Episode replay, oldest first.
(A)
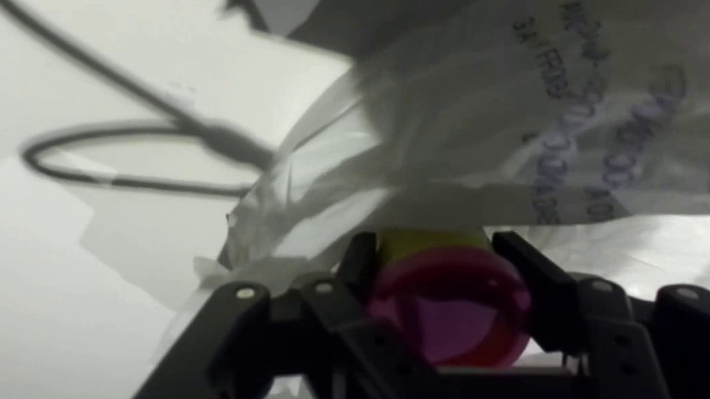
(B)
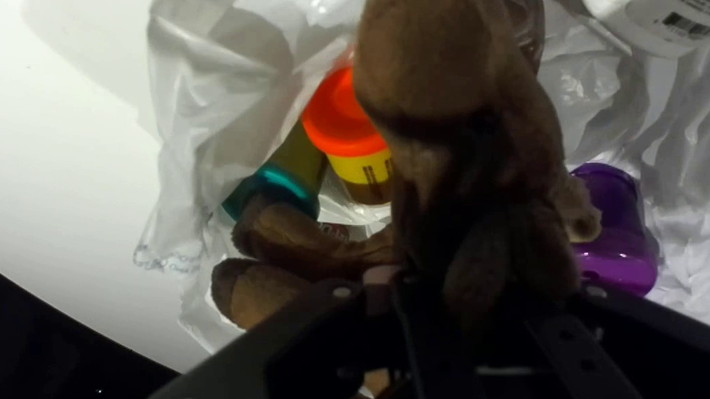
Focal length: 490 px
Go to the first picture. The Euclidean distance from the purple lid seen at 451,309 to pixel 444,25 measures 8.8 cm.
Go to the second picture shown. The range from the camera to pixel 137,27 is 24.8 cm.
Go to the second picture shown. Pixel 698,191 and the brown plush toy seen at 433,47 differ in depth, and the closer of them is the brown plush toy seen at 433,47.
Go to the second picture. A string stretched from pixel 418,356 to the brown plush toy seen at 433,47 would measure 6.2 cm.
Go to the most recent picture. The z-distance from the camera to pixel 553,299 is 11.5 cm.
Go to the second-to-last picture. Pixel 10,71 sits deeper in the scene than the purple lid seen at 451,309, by 2.6 cm.
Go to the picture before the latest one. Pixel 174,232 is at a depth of 21.8 cm.
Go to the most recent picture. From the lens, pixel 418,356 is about 9.1 cm away.
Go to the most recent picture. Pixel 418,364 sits 8.9 cm from the camera.
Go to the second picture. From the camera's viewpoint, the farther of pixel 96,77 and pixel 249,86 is pixel 96,77.
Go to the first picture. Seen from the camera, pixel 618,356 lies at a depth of 9.2 cm.
